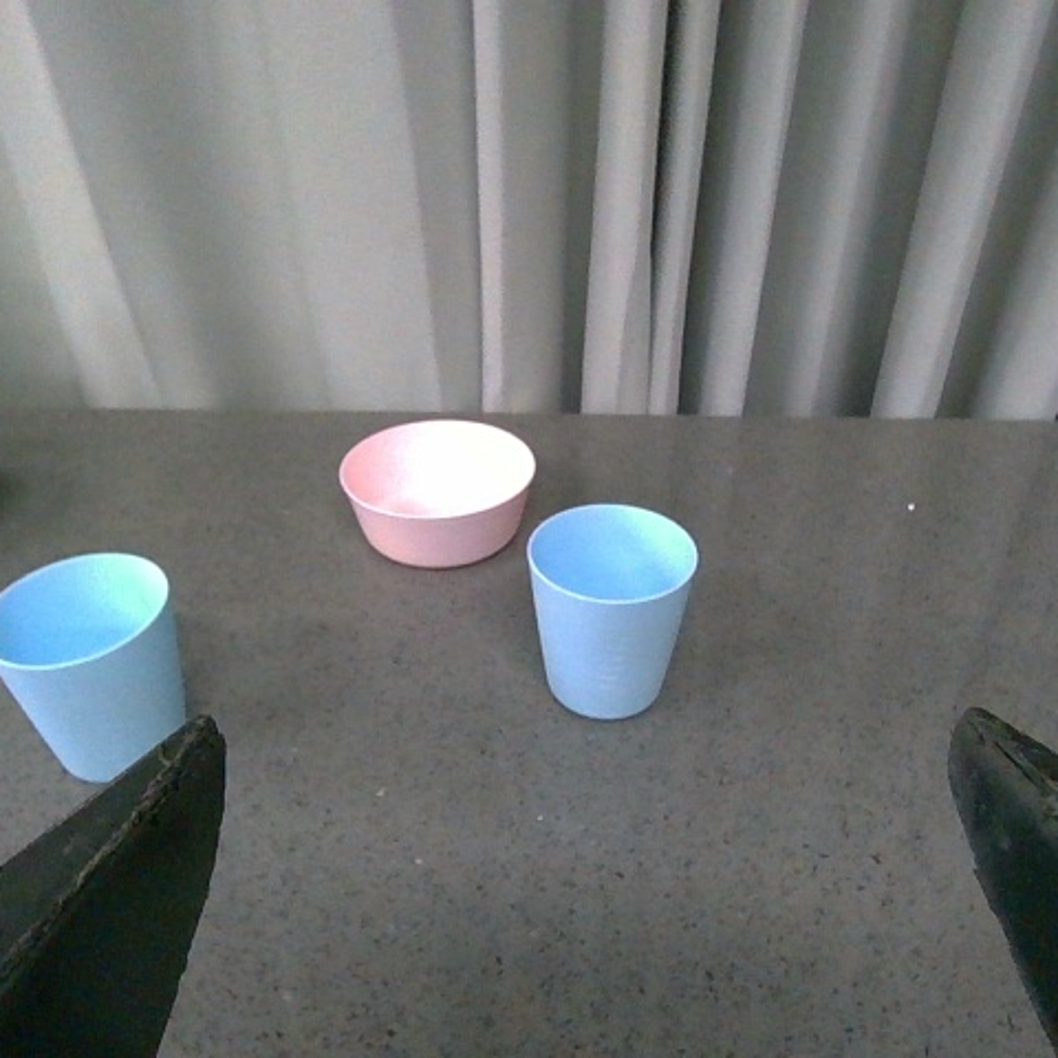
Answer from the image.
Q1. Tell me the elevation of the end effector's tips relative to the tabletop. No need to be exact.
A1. To bring its tips level with the tabletop, the hand must descend 23 cm.

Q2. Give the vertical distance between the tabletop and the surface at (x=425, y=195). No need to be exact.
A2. Relative to the tabletop, the height of the surface at (x=425, y=195) is 17 cm.

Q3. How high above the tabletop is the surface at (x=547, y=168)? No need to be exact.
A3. Relative to the tabletop, the height of the surface at (x=547, y=168) is 19 cm.

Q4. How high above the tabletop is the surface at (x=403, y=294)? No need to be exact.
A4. Relative to the tabletop, the height of the surface at (x=403, y=294) is 10 cm.

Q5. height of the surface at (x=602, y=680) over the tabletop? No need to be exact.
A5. Measured up from the tabletop, the surface at (x=602, y=680) is at 3 cm.

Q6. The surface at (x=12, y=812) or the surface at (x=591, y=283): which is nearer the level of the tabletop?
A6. The one that's lower is the surface at (x=12, y=812).

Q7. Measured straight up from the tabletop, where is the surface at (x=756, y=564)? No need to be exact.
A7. Measured up from the tabletop, the surface at (x=756, y=564) is at 0 cm.

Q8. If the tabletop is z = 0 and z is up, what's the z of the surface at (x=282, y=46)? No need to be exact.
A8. Measured up from the tabletop, the surface at (x=282, y=46) is at 26 cm.

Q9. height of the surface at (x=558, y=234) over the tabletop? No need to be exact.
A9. Relative to the tabletop, the height of the surface at (x=558, y=234) is 14 cm.

